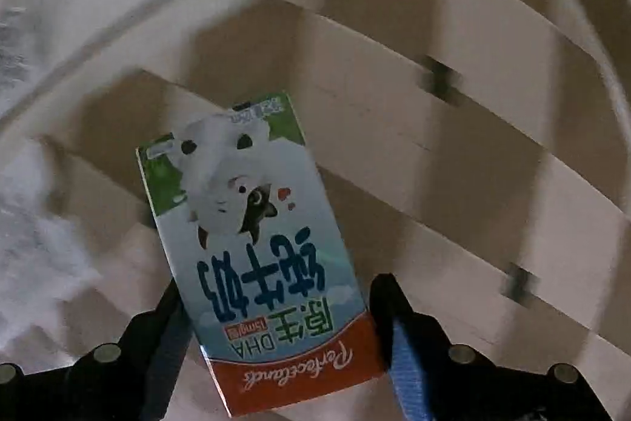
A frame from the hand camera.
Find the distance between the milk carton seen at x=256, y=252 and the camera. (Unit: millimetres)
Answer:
101 millimetres
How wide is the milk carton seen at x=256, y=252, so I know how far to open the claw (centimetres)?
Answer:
4.8 centimetres
